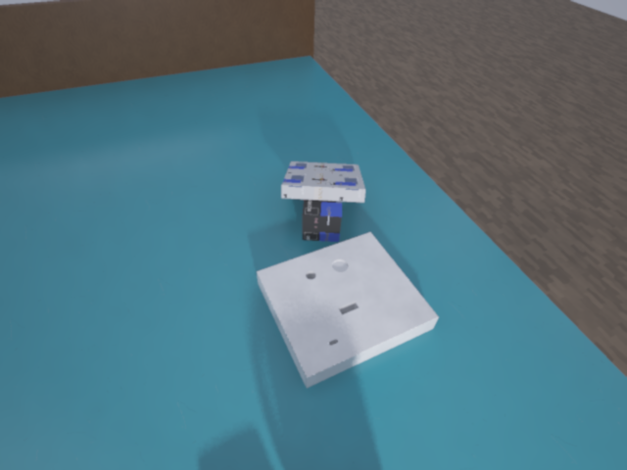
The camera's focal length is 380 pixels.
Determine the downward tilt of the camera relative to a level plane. 47 deg.
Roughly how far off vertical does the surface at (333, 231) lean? 0 deg.
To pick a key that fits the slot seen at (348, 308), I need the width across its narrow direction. 1 centimetre.
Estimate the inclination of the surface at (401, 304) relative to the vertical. 90 deg.
